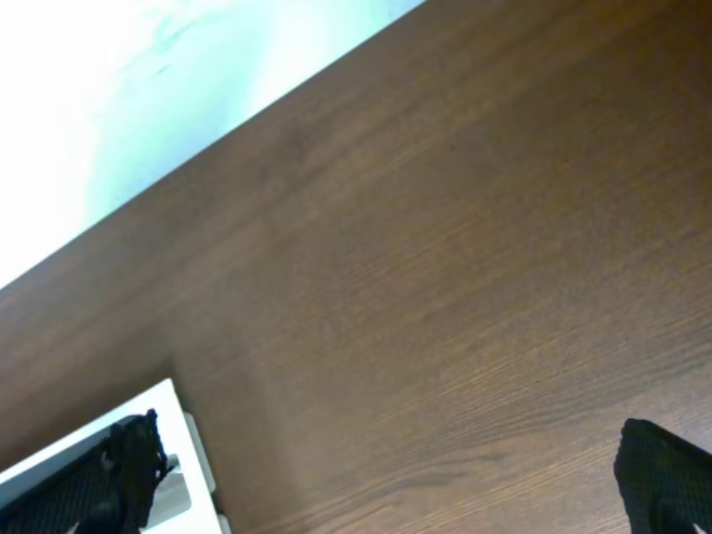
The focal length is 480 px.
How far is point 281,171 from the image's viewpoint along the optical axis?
1.694ft

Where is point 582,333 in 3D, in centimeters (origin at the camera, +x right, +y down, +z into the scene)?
(18.5, 5.4, 38.1)

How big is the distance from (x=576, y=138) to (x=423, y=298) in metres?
0.20

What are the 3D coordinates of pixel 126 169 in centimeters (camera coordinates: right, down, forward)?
(-25.1, -10.7, 54.2)

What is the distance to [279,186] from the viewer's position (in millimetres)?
513

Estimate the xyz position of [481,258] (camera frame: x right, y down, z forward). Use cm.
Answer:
(11.2, -0.7, 42.3)

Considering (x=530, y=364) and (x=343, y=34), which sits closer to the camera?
(x=530, y=364)

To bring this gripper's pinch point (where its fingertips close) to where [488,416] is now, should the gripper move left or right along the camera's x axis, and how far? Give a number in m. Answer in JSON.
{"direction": "right", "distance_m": 0.106}

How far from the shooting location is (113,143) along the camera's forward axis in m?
0.50

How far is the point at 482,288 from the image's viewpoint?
41.7cm

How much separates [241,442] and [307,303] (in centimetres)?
14.9

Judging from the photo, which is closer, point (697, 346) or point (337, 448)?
point (697, 346)

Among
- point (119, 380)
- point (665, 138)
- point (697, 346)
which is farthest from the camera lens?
point (119, 380)

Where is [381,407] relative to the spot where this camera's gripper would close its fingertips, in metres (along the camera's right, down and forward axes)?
(0.018, 0.090, 0.334)

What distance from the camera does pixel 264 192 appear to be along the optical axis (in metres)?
0.52

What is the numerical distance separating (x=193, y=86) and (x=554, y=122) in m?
0.34

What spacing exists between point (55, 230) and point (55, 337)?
0.13 metres

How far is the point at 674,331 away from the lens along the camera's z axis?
358 mm

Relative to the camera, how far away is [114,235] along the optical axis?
583mm

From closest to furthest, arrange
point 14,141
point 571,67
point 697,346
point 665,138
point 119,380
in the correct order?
point 697,346 → point 665,138 → point 571,67 → point 14,141 → point 119,380

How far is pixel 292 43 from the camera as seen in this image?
478mm

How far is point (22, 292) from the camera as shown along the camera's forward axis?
0.62 metres

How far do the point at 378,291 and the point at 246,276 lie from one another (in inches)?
5.72

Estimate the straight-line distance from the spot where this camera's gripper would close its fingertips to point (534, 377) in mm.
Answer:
331

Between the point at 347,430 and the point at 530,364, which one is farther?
the point at 347,430

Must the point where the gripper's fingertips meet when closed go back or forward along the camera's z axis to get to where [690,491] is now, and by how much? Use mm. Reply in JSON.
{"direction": "back", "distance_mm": 25}

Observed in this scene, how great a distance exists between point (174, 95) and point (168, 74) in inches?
1.10
